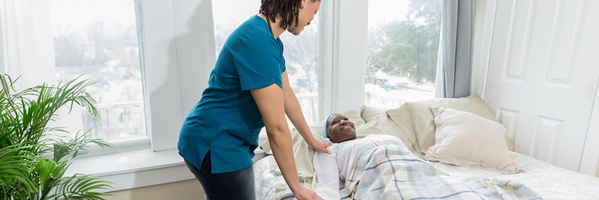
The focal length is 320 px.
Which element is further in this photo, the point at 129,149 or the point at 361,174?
the point at 129,149

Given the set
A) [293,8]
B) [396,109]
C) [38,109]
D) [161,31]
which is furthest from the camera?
[396,109]

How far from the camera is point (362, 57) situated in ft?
7.58

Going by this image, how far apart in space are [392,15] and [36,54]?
7.39 feet

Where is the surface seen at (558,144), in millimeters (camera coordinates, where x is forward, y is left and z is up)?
(2150, -1629, -279)

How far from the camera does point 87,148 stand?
1858 millimetres

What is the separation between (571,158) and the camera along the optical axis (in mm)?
2102

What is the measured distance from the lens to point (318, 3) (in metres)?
1.14

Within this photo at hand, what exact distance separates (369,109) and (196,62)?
1195 mm

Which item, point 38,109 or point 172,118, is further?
point 172,118

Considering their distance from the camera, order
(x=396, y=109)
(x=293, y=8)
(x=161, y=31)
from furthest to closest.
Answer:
(x=396, y=109), (x=161, y=31), (x=293, y=8)

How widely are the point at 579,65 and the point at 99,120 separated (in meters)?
2.85

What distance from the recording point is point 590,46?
6.44 feet

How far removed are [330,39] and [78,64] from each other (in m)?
1.55

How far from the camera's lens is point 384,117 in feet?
7.24

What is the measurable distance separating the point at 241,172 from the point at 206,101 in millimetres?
293

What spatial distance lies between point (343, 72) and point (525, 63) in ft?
4.00

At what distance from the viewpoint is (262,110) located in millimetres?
1013

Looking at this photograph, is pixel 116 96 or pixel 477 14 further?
pixel 477 14

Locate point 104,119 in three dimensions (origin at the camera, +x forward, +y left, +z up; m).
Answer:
(1.88, 1.17, -0.12)

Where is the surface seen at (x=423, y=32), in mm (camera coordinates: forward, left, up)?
(2570, -949, 521)

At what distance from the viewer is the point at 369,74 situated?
253cm

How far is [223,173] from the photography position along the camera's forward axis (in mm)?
1131
